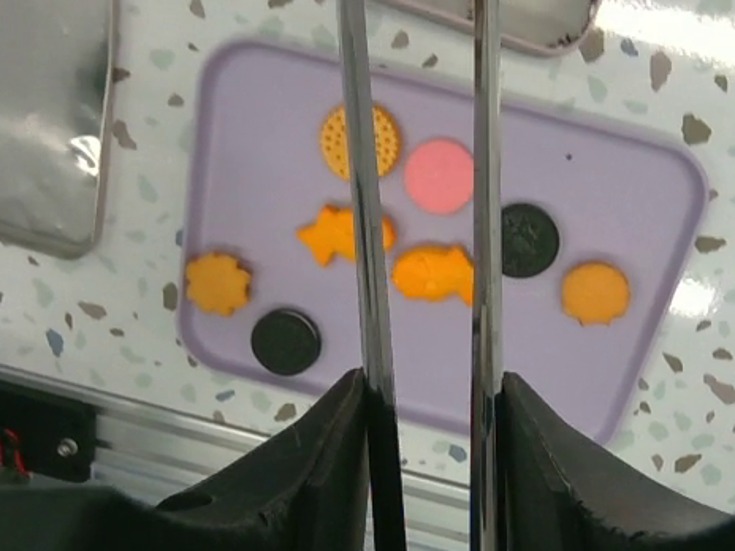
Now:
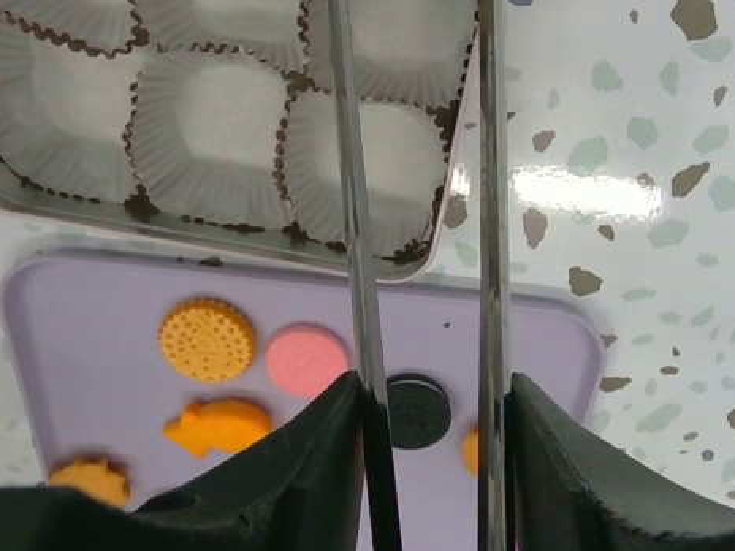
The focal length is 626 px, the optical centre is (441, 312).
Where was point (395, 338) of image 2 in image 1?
[519, 164]
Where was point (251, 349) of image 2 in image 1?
[396, 151]
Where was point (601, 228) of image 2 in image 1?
[717, 78]
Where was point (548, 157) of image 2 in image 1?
[680, 4]
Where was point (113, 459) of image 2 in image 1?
[243, 261]
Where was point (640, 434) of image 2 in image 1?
[728, 306]
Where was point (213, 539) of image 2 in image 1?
on the gripper
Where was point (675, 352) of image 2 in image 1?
out of view
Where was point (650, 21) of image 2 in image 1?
out of view
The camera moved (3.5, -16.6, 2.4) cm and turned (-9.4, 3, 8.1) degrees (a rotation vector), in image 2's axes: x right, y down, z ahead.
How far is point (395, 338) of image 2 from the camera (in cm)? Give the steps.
In image 1: (519, 164)
Lens distortion: small
With the camera's turn undone = (519, 164) rotated by (9.4, -3, -8.1) degrees = (459, 43)
Parallax in y = 43 - 338 = -295 px
Pixels from centre = 43 - 312 = -269 px
Depth = (focal length × move down - pixels from centre × move ahead) / parallax = (626 × (-16.6) - (-269) × 2.4) / (-295) = (-10391.6 - (-645.6)) / (-295) = -9746 / (-295) = 33.0 cm
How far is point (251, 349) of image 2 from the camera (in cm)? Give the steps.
In image 1: (396, 151)
Lens distortion: small
With the camera's turn undone = (396, 151) rotated by (9.4, -3, -8.1) degrees = (328, 46)
Parallax in y = 46 - 349 = -303 px
Pixels from centre = 46 - 312 = -266 px
Depth = (focal length × move down - pixels from centre × move ahead) / parallax = (626 × (-16.6) - (-266) × 2.4) / (-303) = (-10391.6 - (-638.4)) / (-303) = -9753.2 / (-303) = 32.2 cm
